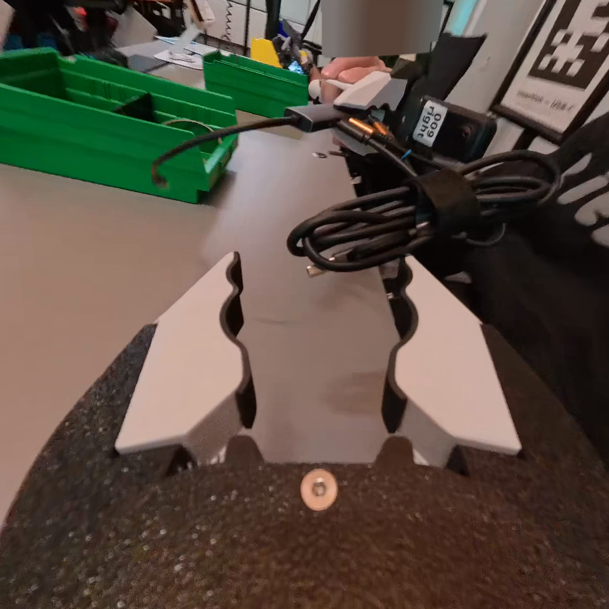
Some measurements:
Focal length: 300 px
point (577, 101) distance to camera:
19 in
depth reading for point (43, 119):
14 in
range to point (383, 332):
13 in
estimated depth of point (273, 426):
9 in
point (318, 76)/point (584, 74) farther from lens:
Point (318, 76)
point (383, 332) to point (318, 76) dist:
37 in
